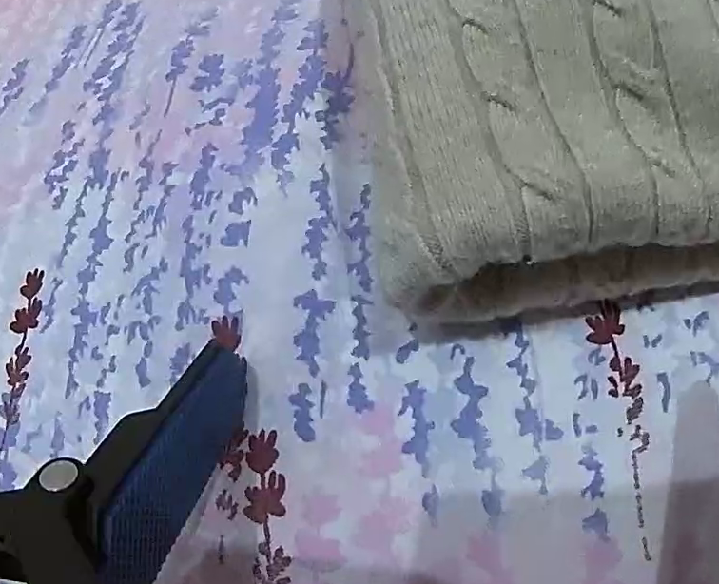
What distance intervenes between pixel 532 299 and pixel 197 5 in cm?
16.1

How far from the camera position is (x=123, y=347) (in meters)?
0.142

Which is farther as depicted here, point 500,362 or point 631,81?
point 500,362

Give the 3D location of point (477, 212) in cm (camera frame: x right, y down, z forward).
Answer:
(2.1, -1.4, 10.2)

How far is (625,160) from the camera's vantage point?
0.332 feet

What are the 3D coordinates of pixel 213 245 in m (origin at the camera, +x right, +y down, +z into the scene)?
(-0.038, -0.011, 0.148)

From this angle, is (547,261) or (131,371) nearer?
(547,261)

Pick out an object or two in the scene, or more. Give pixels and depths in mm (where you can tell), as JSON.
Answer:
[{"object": "bed sheet", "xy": [13, 180], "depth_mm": 174}, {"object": "grey cable-knit sweater", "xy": [681, 39]}]

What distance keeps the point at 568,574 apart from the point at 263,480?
6.4 cm

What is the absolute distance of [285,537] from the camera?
11.5cm

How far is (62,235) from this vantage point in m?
0.160

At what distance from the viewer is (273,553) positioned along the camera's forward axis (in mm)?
114

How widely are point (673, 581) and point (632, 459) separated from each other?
29mm

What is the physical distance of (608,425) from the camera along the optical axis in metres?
0.117

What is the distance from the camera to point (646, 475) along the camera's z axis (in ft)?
0.362

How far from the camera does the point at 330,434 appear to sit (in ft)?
0.406

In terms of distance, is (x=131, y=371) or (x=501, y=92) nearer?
(x=501, y=92)

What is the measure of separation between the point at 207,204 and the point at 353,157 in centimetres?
4.1
